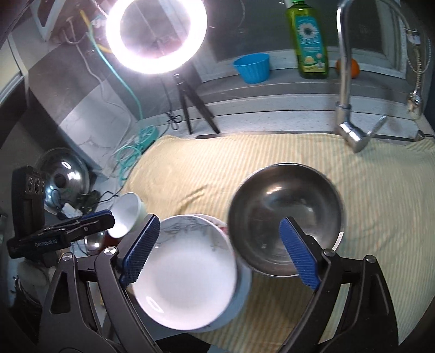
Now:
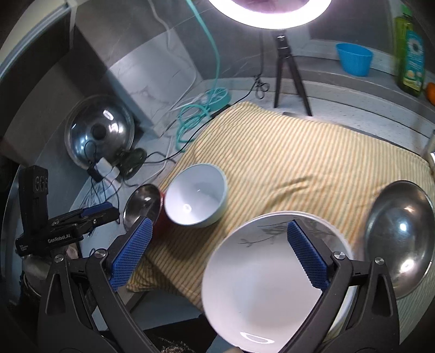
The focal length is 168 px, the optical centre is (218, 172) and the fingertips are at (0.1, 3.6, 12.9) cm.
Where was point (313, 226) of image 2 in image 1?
[195, 222]
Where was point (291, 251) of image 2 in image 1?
[185, 244]
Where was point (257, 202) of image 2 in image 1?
[168, 215]
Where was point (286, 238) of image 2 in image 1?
[181, 235]
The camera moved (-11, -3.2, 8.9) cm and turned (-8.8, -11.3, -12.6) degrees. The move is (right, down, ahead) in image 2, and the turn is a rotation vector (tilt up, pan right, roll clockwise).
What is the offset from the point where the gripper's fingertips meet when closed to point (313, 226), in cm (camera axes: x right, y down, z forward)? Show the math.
Match in image 1: (195, 222)
Lens distortion: too large to triangulate
Estimated depth: about 17.1 cm
Right of the camera: about 11.4 cm
Down from the camera: about 6.5 cm
Offset = (right, down, depth) - fingertips = (11.4, 6.5, 17.1) - (0.1, 3.6, 12.9) = (11.3, 2.9, 4.2) cm
Between the fingers? no
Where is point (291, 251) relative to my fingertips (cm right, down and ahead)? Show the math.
Match in image 1: (185, 244)
Lens distortion: too large to triangulate
Estimated depth: about 18.4 cm
Right of the camera: about 9.4 cm
Down from the camera: about 10.2 cm
Offset = (right, down, depth) - fingertips = (9.4, 10.2, 18.4) - (0.1, 3.6, 12.9) = (9.3, 6.6, 5.5) cm
Between the fingers? no
